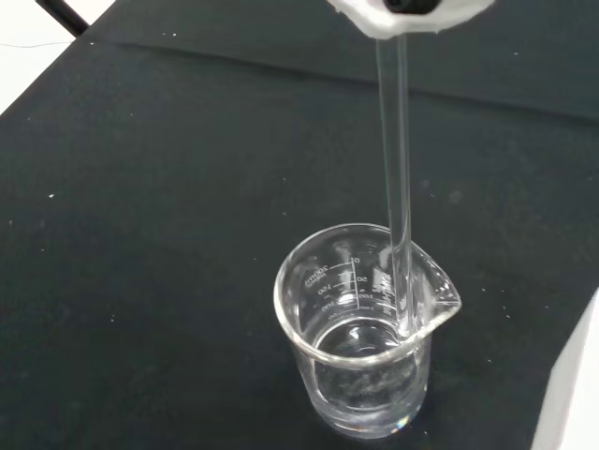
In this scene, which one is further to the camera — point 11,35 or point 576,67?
point 11,35

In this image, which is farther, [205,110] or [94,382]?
[205,110]

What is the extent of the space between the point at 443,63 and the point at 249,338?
0.276m

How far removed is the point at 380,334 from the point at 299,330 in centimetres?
8.1

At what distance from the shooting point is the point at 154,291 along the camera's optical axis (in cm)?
36.9

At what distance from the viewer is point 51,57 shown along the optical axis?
179.4cm

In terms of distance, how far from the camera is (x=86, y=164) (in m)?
0.447

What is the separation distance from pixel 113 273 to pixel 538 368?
0.266 meters

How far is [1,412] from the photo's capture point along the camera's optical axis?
33.3 cm

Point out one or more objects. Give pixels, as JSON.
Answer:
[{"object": "small clear glass beaker", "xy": [360, 329]}]

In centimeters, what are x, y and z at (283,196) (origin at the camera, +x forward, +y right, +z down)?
(40.2, -1.3, -2.1)

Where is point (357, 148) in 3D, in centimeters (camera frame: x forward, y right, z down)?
(42.1, 4.1, -5.7)

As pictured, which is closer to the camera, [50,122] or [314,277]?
[314,277]

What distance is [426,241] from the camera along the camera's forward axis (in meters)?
0.365

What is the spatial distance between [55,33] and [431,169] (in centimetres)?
181.7

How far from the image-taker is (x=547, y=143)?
15.77 inches

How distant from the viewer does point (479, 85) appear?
444 mm

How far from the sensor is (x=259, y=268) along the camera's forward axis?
36.9cm
